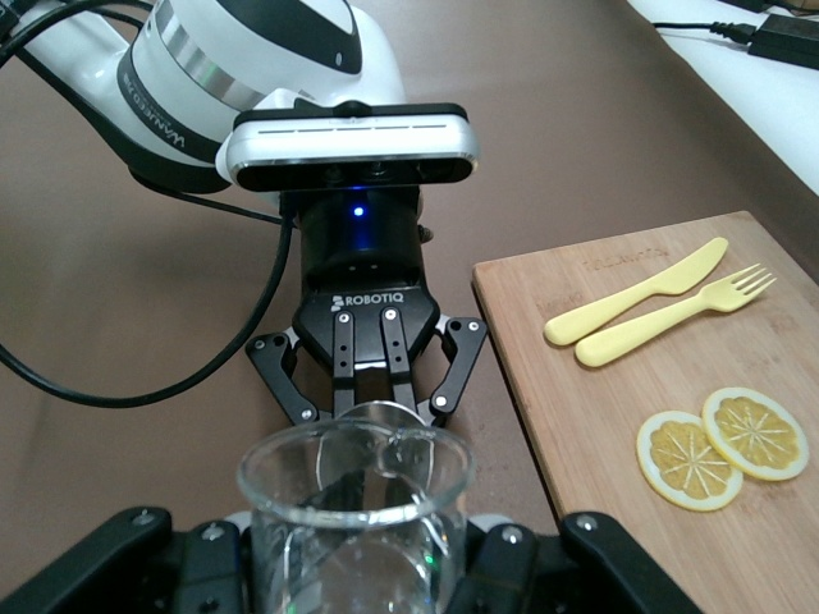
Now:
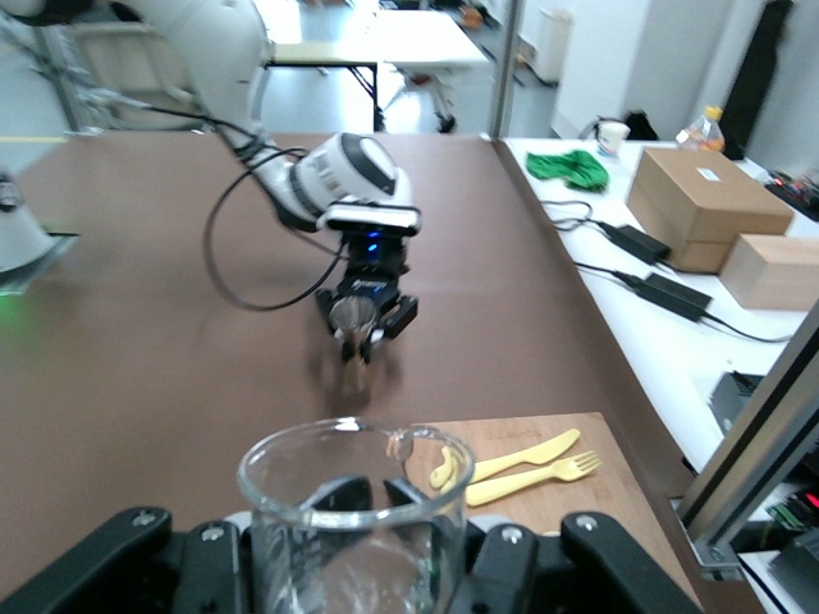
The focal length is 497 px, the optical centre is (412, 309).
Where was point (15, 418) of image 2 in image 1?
out of view
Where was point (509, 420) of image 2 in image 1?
[618, 238]
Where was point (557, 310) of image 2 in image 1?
[643, 87]
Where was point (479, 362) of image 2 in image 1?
[550, 170]
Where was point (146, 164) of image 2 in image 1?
out of view
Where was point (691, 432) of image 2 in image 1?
out of view
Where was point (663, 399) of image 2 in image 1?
out of view
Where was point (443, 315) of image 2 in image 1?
[485, 116]
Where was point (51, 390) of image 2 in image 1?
out of view
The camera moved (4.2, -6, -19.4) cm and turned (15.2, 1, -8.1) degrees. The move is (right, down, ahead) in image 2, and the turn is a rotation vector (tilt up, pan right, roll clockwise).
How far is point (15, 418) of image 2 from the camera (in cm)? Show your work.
Same point in image 1: out of view, so can't triangulate
Estimated depth ~ 58.9 cm
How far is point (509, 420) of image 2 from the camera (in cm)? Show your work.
Same point in image 1: (618, 238)
Lens distortion: small
Corrected for the turn = (618, 238) rotated by (-15.2, -1, 8.1) degrees = (607, 399)
Shift in x = 607 - 509 = 98 px
Pixels from centre = 607 - 412 = 195 px
Depth = (focal length * move right - pixels from centre * move ahead) / shift = (497 * 4.2 - 195 * (-19.4)) / 98 = (2087.4 - (-3783)) / 98 = 5870.4 / 98 = 59.9 cm
